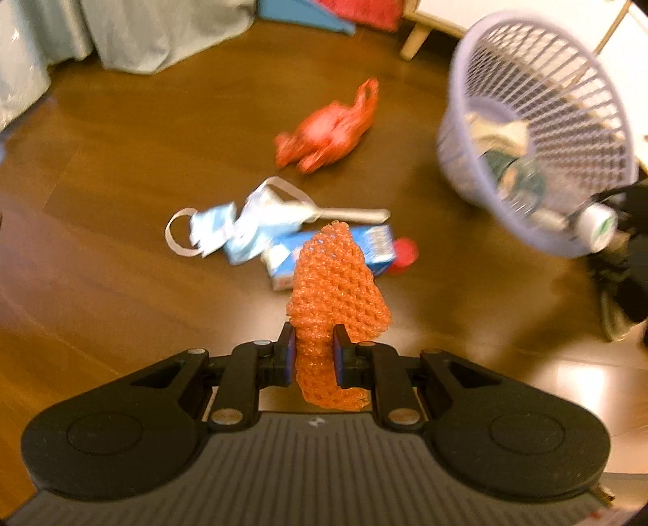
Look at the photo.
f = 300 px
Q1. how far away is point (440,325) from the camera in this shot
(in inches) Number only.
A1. 12.2

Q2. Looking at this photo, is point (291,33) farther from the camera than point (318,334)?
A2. yes

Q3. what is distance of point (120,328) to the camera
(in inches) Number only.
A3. 10.9

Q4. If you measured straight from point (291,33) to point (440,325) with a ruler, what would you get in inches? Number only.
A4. 24.1

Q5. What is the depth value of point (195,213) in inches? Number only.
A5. 13.2

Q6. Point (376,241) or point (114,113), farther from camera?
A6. point (114,113)

